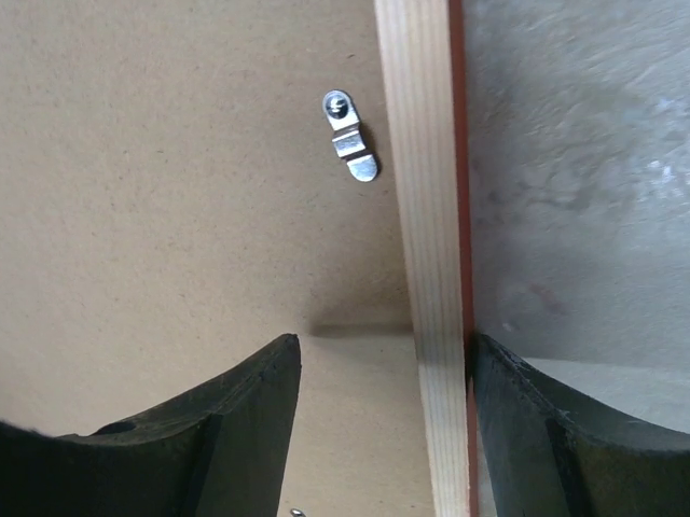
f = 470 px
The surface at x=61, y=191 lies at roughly 18.3cm from the camera.
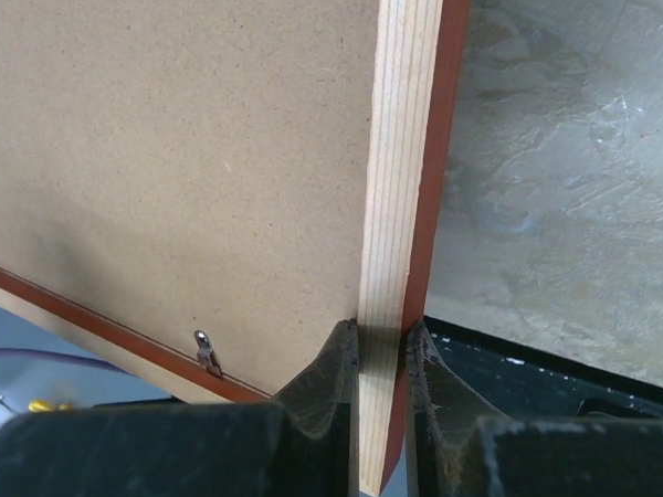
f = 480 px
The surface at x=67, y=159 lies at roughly 19.7cm from the camera.
